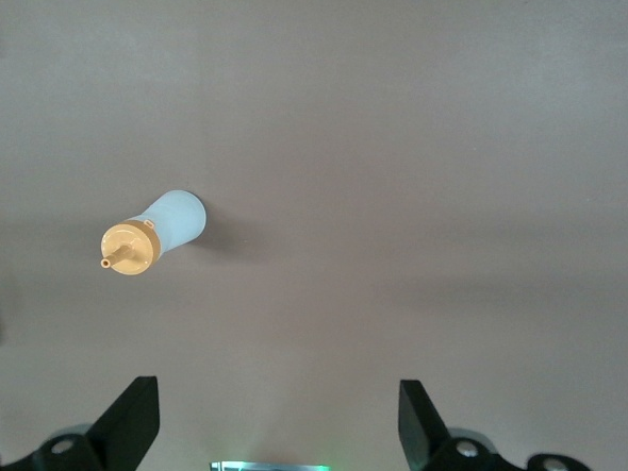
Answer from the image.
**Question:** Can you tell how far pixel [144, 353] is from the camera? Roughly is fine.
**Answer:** 24 in.

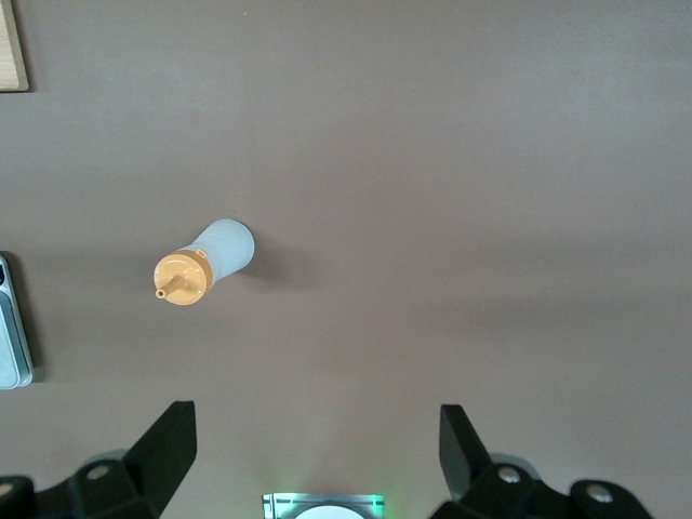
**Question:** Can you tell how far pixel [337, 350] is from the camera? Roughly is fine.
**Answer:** 24 in.

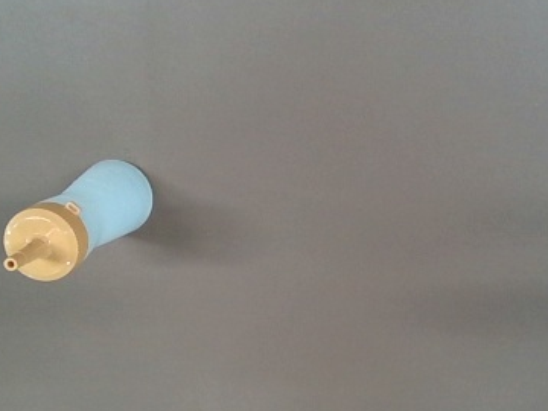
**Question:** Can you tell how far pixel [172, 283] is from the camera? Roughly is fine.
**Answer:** 23 in.

